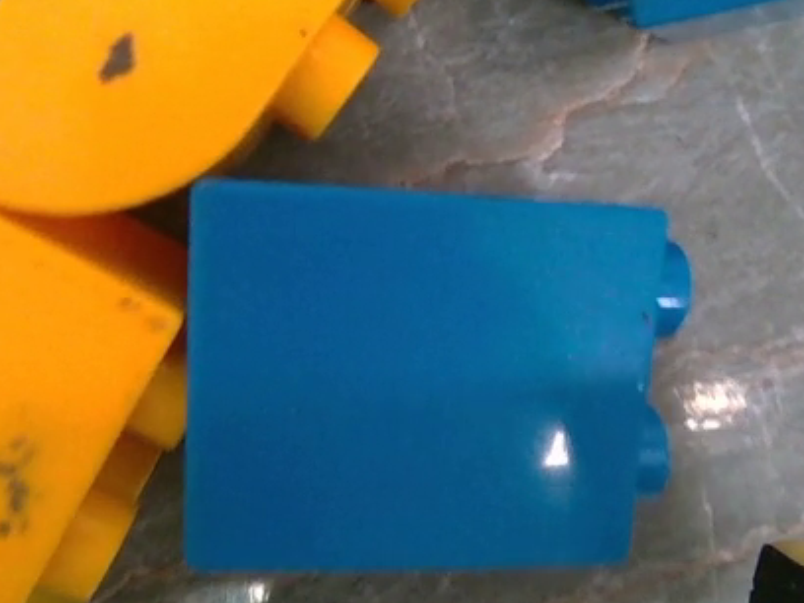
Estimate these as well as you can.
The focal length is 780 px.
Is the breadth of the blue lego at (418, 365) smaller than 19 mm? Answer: no
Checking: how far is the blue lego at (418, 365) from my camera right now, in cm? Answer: 6.2 cm
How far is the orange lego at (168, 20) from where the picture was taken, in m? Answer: 0.055 m
